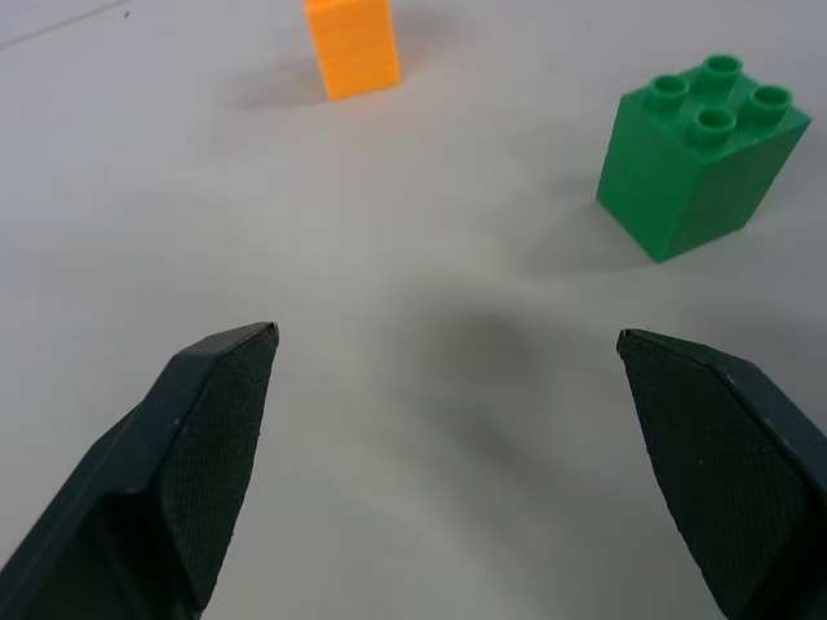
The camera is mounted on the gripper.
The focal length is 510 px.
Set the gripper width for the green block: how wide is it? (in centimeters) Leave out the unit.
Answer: 4.5
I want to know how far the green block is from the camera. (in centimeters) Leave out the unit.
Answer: 12.0
